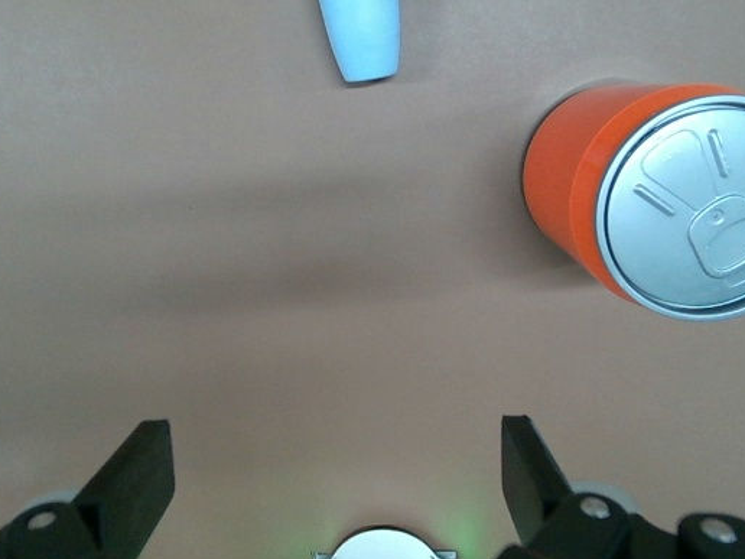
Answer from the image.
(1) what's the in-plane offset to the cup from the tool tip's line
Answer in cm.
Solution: right 0.1, then up 20.6
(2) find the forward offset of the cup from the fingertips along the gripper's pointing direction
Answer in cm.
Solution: 37.5
